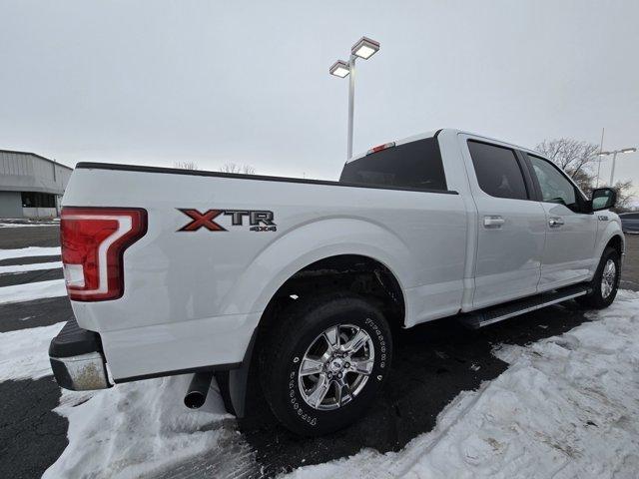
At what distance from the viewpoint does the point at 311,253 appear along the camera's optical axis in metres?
1.68

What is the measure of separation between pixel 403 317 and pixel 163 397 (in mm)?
1840

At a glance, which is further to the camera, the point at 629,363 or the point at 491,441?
the point at 629,363

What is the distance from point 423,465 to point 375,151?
2750 millimetres

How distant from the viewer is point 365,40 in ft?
23.0

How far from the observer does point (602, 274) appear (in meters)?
4.14

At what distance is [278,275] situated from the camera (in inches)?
62.5

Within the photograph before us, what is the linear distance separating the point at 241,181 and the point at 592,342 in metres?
3.76

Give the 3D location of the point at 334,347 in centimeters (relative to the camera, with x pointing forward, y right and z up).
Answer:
(189, 9, -66)

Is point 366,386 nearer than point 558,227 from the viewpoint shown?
Yes

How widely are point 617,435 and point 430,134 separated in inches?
96.3

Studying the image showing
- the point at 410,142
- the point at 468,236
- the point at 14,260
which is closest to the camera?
the point at 468,236

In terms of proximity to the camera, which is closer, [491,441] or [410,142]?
[491,441]

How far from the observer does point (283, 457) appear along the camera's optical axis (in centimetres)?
177

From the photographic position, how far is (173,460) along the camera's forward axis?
1737mm

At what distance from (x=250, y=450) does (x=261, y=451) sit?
7 cm

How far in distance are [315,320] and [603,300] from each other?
15.1ft

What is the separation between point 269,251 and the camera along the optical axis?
156 centimetres

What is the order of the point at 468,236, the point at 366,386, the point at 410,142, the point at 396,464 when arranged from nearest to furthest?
the point at 396,464 → the point at 366,386 → the point at 468,236 → the point at 410,142

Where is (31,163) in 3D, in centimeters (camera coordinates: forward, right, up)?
(3772, -3501, 928)

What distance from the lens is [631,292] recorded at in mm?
5148

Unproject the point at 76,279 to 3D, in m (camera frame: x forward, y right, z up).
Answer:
(1.30, -1.02, -0.17)

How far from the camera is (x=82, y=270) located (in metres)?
1.29
